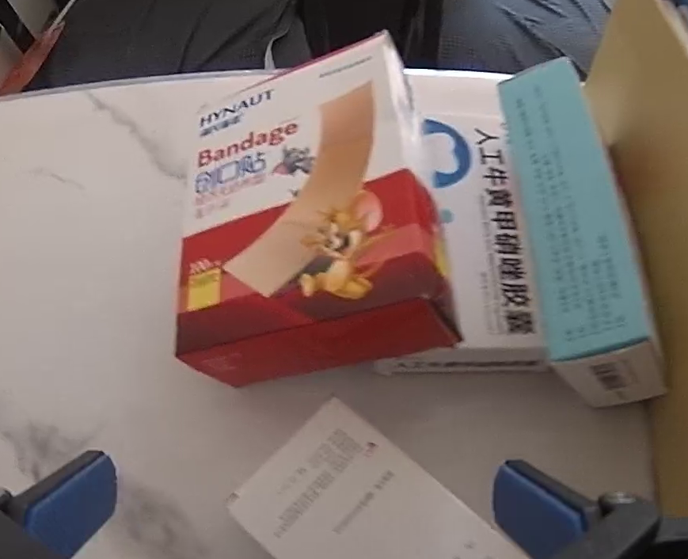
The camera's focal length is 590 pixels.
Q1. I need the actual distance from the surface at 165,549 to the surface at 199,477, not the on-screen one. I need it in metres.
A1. 0.036 m

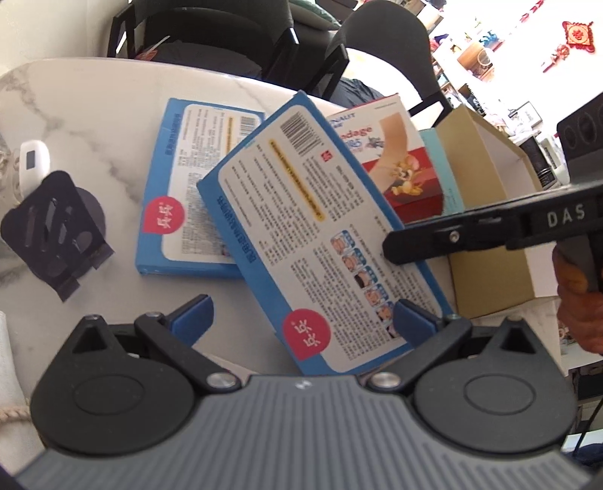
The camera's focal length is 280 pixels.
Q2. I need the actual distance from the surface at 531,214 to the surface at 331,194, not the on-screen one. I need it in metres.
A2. 0.108 m

